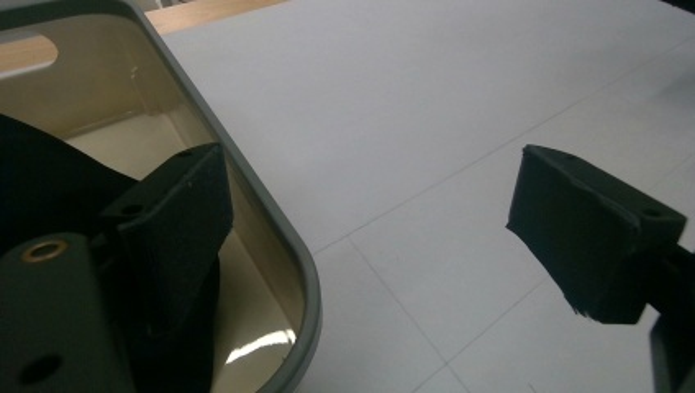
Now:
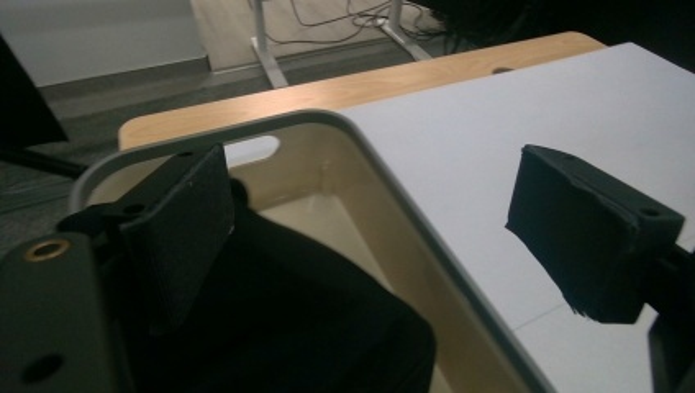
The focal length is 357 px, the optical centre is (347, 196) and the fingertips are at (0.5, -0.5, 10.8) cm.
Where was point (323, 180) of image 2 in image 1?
[140, 95]
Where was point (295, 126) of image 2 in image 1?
[68, 19]
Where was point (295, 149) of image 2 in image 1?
[89, 53]
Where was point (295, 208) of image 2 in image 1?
[114, 134]
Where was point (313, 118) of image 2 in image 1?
[95, 7]
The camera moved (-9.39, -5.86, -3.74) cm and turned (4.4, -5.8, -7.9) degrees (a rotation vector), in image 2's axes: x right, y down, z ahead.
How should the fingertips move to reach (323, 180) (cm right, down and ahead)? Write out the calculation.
Same point in image 1: (140, 95)
Lens distortion: small
With the camera's turn undone = (140, 95) rotated by (-4.4, 5.8, 7.9) degrees = (202, 105)
Parallax in x = 202 - 323 = -121 px
Pixels from centre = 202 - 347 = -145 px
Depth = (focal length × move right - pixels from centre × move ahead) / parallax = (357 × (-9.39) - (-145) × (-3.74)) / (-121) = (-3352.23 - 542.3) / (-121) = -3894.53 / (-121) = 32.2 cm
Right of the camera = (x - centre x) × depth / focal length = (323 - 347) × 32.2 / 357 = -2.2 cm
Down from the camera = (y - centre y) × depth / focal length = (180 - 196) × 32.2 / 357 = -1.4 cm
Offset = (right, down, depth) - fingertips = (-2.2, -1.4, 32.2) - (0.5, -0.5, 10.8) = (-2.7, -0.9, 21.4) cm
If I closed now, would that point be between the fingertips? no
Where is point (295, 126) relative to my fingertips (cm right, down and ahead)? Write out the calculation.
Same point in image 1: (68, 19)
Lens distortion: small
With the camera's turn undone = (68, 19) rotated by (-4.4, 5.8, 7.9) degrees = (152, 32)
Parallax in x = 152 - 295 = -143 px
Pixels from centre = 152 - 347 = -195 px
Depth = (focal length × move right - pixels from centre × move ahead) / parallax = (357 × (-9.39) - (-195) × (-3.74)) / (-143) = (-3352.23 - 729.3) / (-143) = -4081.53 / (-143) = 28.5 cm
Right of the camera = (x - centre x) × depth / focal length = (295 - 347) × 28.5 / 357 = -4.2 cm
Down from the camera = (y - centre y) × depth / focal length = (126 - 196) × 28.5 / 357 = -5.6 cm
Offset = (right, down, depth) - fingertips = (-4.2, -5.6, 28.5) - (0.5, -0.5, 10.8) = (-4.7, -5.1, 17.7) cm
If I closed now, would that point be between the fingertips? no
